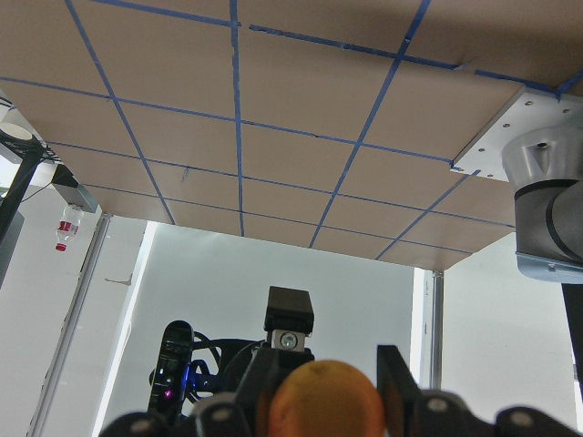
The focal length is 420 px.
<question>Straight-line distance, the point at (256, 147) to the point at (260, 193) (cm)? Just the number.</question>
<answer>24.2</answer>
<question>Report the depth value at the point at (256, 147). In cm, please. Just the number.</question>
<answer>89.9</answer>
<question>Which has the larger depth value, the point at (260, 193) or the point at (51, 172)?</question>
<answer>point at (51, 172)</answer>
<question>Is the point at (456, 236) in front of the point at (311, 386), as seen from the camera?</question>
<answer>No</answer>
<question>Depth reading at the point at (462, 222) (cm)? Just the number.</question>
<answer>110.3</answer>
<question>Let me know the depth of the point at (478, 233). In cm, please. Just the number.</question>
<answer>115.8</answer>
